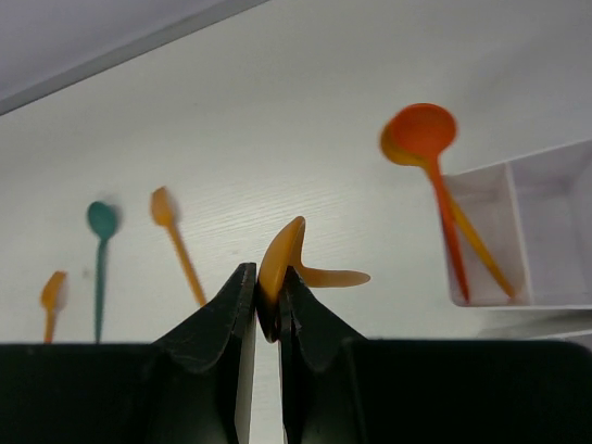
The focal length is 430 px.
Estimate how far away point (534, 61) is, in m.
0.35
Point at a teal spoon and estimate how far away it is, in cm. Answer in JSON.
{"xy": [101, 216], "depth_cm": 49.7}
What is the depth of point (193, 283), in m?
0.45
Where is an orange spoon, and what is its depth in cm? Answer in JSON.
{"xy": [423, 129], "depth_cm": 27.6}
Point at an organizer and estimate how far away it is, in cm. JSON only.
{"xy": [541, 210], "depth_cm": 33.5}
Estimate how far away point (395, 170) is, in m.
0.39
